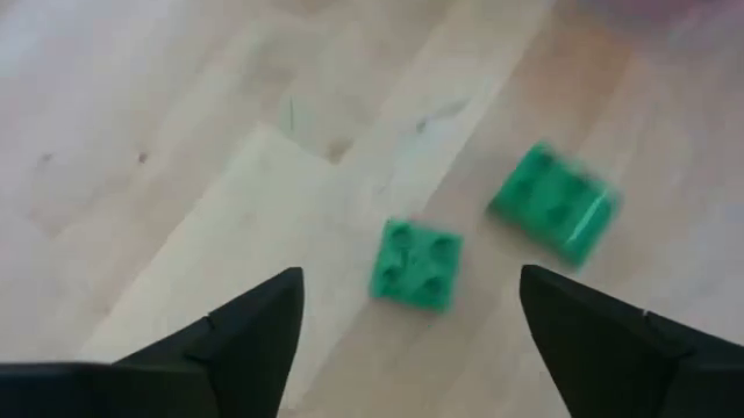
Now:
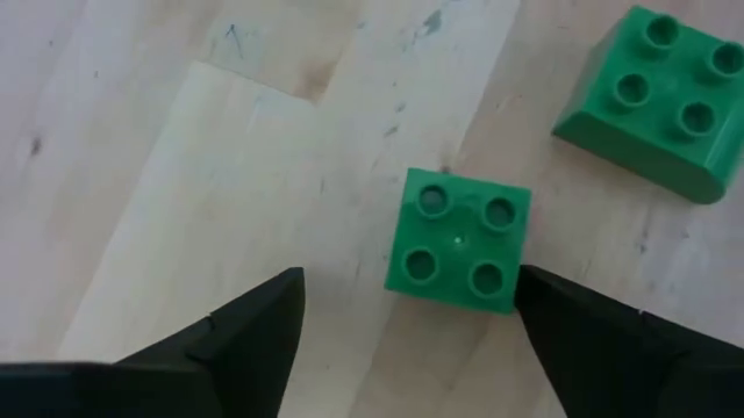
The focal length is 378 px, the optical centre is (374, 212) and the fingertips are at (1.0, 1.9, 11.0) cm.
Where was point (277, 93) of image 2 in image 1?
[310, 155]
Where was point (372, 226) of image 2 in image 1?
[356, 252]
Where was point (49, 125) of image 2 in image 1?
[155, 147]
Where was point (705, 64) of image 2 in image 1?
[569, 185]
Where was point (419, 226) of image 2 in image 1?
[391, 253]
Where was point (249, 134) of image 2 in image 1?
[286, 177]
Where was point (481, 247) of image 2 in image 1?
[429, 268]
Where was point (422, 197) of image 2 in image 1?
[394, 235]
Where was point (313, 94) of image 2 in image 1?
[334, 159]
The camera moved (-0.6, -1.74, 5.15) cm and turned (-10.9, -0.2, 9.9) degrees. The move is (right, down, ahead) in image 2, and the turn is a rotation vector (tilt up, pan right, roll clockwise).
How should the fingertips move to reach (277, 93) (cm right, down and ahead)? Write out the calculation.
Same point in image 1: (310, 155)
Lens distortion: small
With the camera's turn undone = (310, 155) rotated by (10.9, 0.2, -9.9) degrees = (293, 91)
Parallax in x = 293 - 277 = 16 px
Pixels from centre = 293 - 374 = -81 px
Depth = (focal length · move right - pixels from centre · move ahead) / parallax = (378 · (-0.6) - (-81) · 5.15) / 16 = (-226.8 - (-417.15)) / 16 = 190.35 / 16 = 11.9 cm
Right of the camera = (x - centre x) · depth / focal length = (277 - 374) · 11.9 / 378 = -3.1 cm
Down from the camera = (y - centre y) · depth / focal length = (93 - 212) · 11.9 / 378 = -3.7 cm
From the fingertips = (right, down, depth) - fingertips = (-3.1, -3.7, 11.9) - (1.0, 1.9, 11.0) = (-4.1, -5.6, 0.9) cm
Is that point where the fingertips would close? no
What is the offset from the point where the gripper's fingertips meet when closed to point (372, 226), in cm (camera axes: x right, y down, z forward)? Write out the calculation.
Same point in image 1: (356, 252)
Lens distortion: small
With the camera's turn undone = (356, 252) rotated by (10.9, 0.2, -9.9) degrees = (358, 183)
Parallax in y = 183 - 226 = -43 px
Pixels from centre = 183 - 212 = -29 px
Depth = (focal length · move down - pixels from centre · move ahead) / parallax = (378 · (-1.74) - (-29) · 5.15) / (-43) = (-657.72 - (-149.35)) / (-43) = -508.37 / (-43) = 11.8 cm
Right of the camera = (x - centre x) · depth / focal length = (372 - 374) · 11.8 / 378 = -0.1 cm
Down from the camera = (y - centre y) · depth / focal length = (226 - 212) · 11.8 / 378 = 0.4 cm
From the fingertips = (right, down, depth) - fingertips = (-0.1, 0.4, 11.8) - (1.0, 1.9, 11.0) = (-1.1, -1.5, 0.8) cm
Is that point where the fingertips would close? maybe
